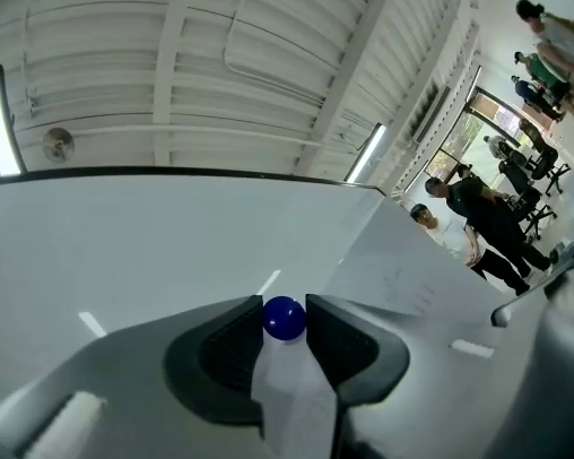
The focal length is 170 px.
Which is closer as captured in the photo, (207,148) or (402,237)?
(402,237)

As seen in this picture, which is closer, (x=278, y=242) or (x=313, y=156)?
(x=278, y=242)

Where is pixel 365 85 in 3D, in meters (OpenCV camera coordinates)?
(0.985, -1.734, 1.564)

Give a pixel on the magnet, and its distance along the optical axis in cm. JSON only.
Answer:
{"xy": [284, 317], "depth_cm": 9.9}

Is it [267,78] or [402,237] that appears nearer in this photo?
[402,237]

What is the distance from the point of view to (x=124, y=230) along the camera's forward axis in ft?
0.398

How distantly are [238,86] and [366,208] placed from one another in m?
1.352

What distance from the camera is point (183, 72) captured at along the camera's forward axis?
0.762 metres

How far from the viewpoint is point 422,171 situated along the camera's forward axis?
4.480 m

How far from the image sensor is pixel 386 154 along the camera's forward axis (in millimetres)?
2696

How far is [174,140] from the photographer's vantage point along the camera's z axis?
1.113m

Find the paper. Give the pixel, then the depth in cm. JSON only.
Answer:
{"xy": [401, 269], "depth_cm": 27.6}

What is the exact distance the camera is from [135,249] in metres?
0.117

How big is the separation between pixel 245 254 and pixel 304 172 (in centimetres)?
200.8

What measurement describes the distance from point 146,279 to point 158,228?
5.4 cm

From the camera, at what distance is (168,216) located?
15.5cm

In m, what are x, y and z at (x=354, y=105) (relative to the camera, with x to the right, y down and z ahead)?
(0.863, -1.535, 1.748)

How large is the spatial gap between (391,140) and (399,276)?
3254 mm

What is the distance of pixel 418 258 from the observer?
1.122 ft
